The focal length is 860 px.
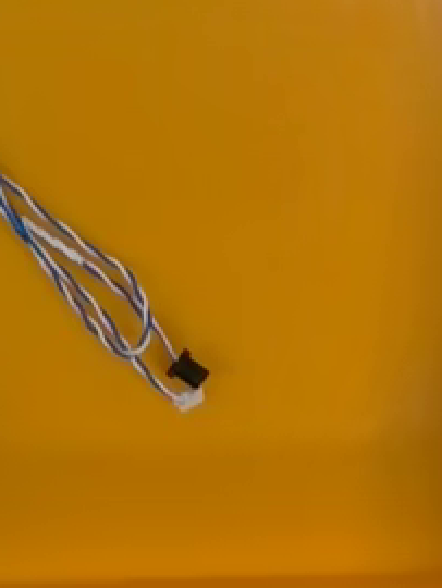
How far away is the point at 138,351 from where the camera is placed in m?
0.248

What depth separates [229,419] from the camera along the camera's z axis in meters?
0.263

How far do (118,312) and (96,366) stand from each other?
19mm

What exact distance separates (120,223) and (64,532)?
10.3 centimetres

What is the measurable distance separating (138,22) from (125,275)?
68mm

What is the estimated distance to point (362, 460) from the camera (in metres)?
0.272

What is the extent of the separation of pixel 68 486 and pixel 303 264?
100 mm

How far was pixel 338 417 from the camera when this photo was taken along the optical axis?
0.266 m

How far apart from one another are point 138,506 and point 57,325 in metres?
0.066

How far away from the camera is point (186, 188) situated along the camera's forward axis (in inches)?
9.42

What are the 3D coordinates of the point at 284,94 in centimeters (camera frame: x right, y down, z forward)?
(1.7, -5.3, 23.4)

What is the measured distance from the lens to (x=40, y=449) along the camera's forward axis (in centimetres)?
26.1

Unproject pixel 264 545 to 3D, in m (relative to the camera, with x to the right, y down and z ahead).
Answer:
(0.014, 0.083, 0.279)

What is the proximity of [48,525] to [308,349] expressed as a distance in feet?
0.327

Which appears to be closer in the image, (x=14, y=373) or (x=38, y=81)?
(x=38, y=81)

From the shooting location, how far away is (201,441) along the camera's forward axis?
10.42 inches

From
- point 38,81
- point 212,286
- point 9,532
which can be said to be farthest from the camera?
point 9,532

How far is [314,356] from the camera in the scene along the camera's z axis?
25.8cm

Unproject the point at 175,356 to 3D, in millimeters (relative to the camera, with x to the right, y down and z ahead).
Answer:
(-13, 19, 253)

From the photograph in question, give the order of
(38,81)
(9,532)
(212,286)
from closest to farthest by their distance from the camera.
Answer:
1. (38,81)
2. (212,286)
3. (9,532)

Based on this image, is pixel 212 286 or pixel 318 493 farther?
pixel 318 493

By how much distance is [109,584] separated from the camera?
278 mm
